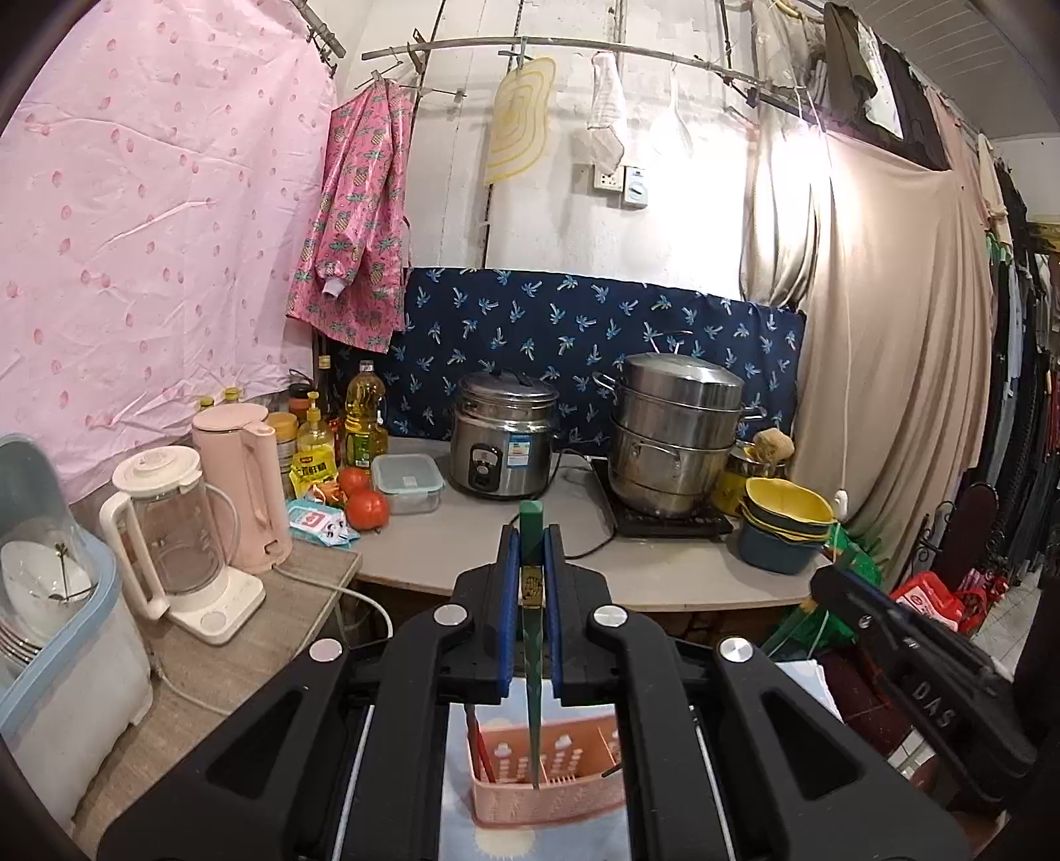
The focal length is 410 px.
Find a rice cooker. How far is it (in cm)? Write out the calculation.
Position in the image: (505, 414)
Opposite edges: (453, 429), (551, 439)
Span in the image = √((551 − 453)² + (439 − 429)²) = 99 px
Actual span ≈ 22.2 cm
Distance from the camera = focal length × actual span / span in the image = 410 × 22.2 / 99 = 91.9 cm
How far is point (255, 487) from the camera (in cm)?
47.4
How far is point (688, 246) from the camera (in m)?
1.111
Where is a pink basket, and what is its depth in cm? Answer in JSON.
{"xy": [568, 758], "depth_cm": 32.1}
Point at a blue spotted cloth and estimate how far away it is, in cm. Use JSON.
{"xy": [550, 327], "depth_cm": 107.9}
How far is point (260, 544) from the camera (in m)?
0.511
